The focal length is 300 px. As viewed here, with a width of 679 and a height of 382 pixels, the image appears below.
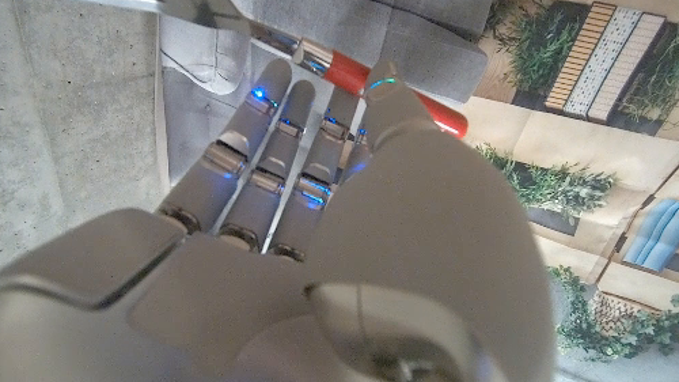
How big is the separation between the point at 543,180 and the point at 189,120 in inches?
26.99

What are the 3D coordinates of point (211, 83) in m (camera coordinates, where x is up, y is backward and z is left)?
(0.201, -0.602, 0.260)

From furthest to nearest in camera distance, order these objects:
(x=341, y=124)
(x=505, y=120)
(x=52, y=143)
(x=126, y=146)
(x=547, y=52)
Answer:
1. (x=126, y=146)
2. (x=52, y=143)
3. (x=505, y=120)
4. (x=547, y=52)
5. (x=341, y=124)

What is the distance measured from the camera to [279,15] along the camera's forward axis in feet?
1.71

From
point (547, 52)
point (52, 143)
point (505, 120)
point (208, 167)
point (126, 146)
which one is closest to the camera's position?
point (208, 167)

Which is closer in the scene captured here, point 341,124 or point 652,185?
point 341,124

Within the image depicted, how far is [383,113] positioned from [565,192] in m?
0.55

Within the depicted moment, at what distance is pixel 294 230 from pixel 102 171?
730mm

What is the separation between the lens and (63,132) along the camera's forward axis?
53.4 cm

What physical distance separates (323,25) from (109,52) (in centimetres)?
42.7

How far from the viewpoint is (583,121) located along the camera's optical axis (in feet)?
1.46

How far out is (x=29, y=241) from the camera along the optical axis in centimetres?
53.3

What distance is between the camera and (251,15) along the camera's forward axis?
1.758ft

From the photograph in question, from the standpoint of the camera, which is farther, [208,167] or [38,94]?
[38,94]

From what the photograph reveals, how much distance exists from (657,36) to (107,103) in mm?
908

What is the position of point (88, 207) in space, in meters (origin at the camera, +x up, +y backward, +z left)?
(-0.032, -0.645, 0.543)

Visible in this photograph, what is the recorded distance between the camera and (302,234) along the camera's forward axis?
119 millimetres

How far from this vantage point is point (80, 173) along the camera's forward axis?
0.59 metres

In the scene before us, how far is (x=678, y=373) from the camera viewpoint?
0.57 meters

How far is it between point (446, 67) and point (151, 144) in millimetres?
735

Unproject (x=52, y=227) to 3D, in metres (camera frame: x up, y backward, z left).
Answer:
(-0.065, -0.569, 0.549)

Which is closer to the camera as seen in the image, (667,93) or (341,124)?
(341,124)

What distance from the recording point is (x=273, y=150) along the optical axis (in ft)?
0.44
